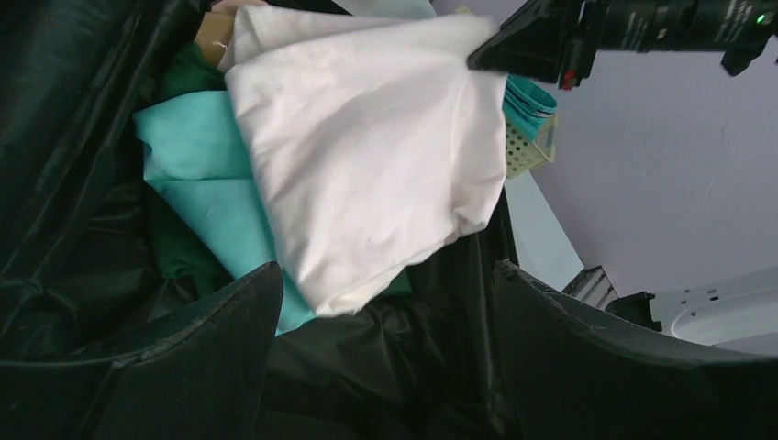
Do you know how far the fingertips are from the white garment at (371, 121), in inches?
~7.9 inches

